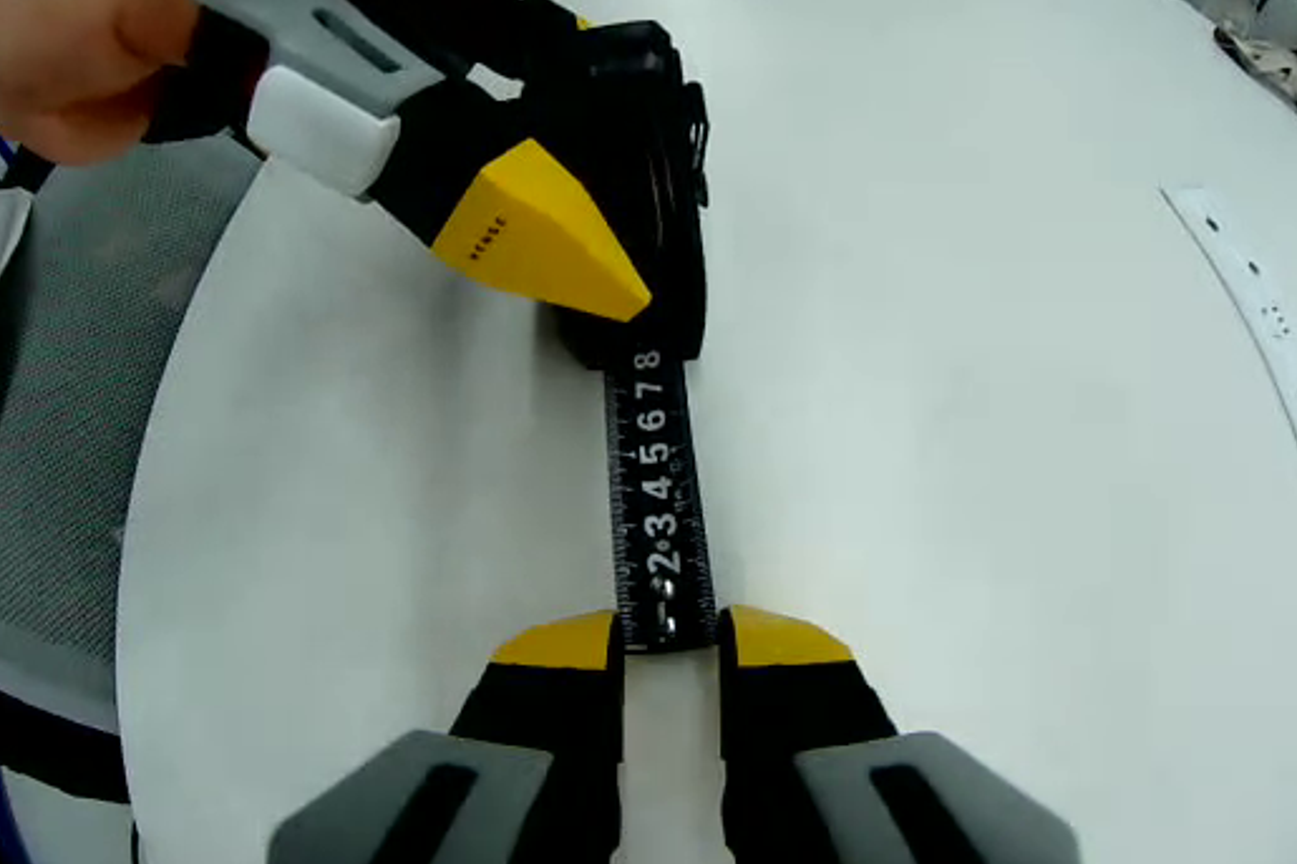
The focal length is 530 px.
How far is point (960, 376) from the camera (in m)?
0.149
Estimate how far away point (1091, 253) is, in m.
0.166
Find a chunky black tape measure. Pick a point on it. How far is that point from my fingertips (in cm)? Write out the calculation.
Where the fingertips would meet: at (692, 603), depth: about 12.5 cm
Chunky black tape measure: at (658, 525), depth: about 12.2 cm
Forward = object depth - fingertip depth = 12.2 - 12.5 = -0.3 cm
Right of the fingertips: about -0.8 cm
Down from the fingertips: about -2.3 cm
Total distance = sqrt(forward^2 + right^2 + down^2) = sqrt((-0.3)^2 + (-0.8)^2 + (-2.3)^2) = 2.5 cm
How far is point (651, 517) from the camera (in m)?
0.123
